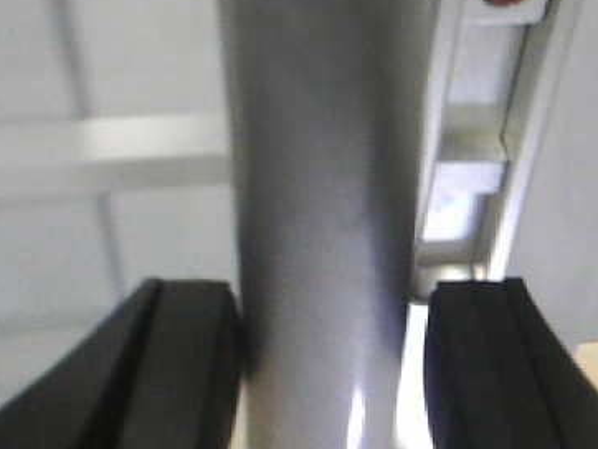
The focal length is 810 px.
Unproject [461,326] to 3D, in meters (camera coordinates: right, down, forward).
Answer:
(0.019, 0.012, 0.098)

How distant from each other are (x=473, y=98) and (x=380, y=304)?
5.17 inches

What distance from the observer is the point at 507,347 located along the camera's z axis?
0.308 feet

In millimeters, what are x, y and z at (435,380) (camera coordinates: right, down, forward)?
(17, 19, 101)

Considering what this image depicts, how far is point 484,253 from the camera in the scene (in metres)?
0.258

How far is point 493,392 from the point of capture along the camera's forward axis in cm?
8.8

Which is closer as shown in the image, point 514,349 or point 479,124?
point 514,349

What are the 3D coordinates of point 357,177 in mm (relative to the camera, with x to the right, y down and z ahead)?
(7, -5, 93)

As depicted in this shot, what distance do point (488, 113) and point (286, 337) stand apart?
0.138 m

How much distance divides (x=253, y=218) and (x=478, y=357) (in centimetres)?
3.0

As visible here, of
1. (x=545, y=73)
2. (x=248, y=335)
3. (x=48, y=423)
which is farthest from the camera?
(x=545, y=73)

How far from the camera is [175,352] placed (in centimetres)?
9.6

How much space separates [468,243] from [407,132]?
17.1cm

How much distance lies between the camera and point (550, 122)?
22.6 cm

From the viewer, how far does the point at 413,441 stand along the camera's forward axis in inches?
12.29

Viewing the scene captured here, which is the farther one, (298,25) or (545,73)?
(545,73)

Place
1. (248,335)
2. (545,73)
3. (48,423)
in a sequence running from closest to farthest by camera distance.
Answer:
(48,423) → (248,335) → (545,73)

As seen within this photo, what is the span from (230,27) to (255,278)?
3.4 cm

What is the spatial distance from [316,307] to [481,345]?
0.84 inches

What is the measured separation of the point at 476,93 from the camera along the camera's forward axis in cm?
22.1

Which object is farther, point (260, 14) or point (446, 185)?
point (446, 185)

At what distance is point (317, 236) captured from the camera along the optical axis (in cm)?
9.7

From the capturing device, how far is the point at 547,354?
0.307 ft
